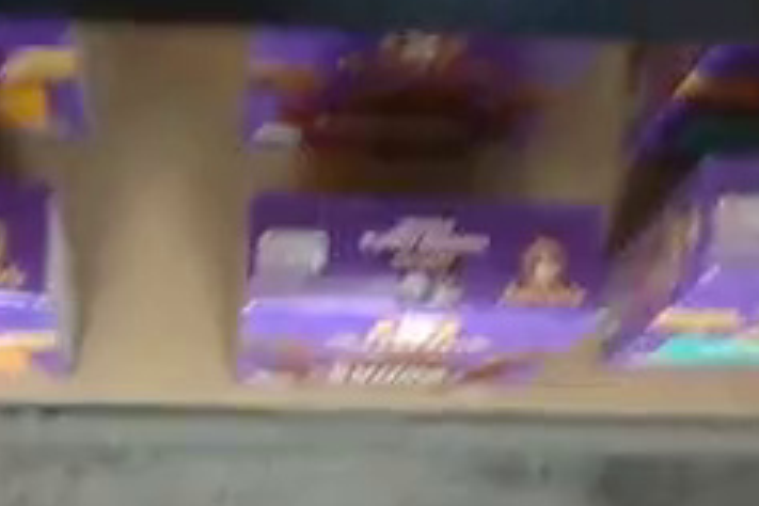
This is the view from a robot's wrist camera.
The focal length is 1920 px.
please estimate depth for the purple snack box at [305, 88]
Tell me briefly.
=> The camera sees the purple snack box at [305, 88] at a depth of 85.4 centimeters.
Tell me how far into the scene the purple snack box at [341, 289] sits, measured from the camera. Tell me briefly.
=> The distance between the lens and the purple snack box at [341, 289] is 74.3 centimeters.
